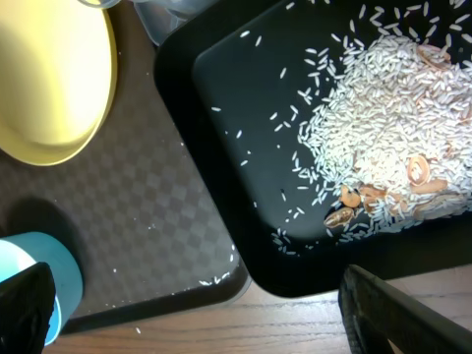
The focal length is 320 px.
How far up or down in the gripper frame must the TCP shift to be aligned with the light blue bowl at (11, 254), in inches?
5.1 inches down.
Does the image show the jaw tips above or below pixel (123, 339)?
Above.
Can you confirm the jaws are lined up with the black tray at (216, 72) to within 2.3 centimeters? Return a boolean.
False
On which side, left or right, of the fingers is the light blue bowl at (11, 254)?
Left.
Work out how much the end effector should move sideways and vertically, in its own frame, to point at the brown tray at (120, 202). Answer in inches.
2.7 inches left, 2.9 inches down.
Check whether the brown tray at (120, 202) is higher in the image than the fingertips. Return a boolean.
True.
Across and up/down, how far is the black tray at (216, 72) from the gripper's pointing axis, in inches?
0.6 inches right, 1.7 inches up.
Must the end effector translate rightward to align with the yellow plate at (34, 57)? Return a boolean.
False
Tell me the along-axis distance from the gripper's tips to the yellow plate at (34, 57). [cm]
23.6 centimeters.
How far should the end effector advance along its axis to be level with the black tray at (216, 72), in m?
0.169 meters.
